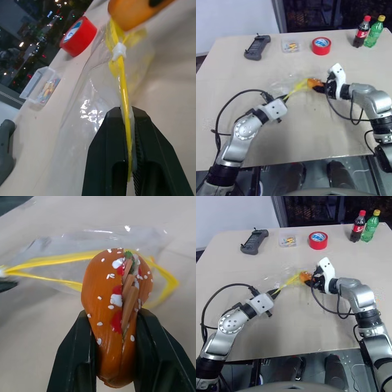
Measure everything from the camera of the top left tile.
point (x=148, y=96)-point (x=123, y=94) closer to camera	point (x=123, y=94)
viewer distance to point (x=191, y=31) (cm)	18.0
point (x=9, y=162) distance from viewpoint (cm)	33.9
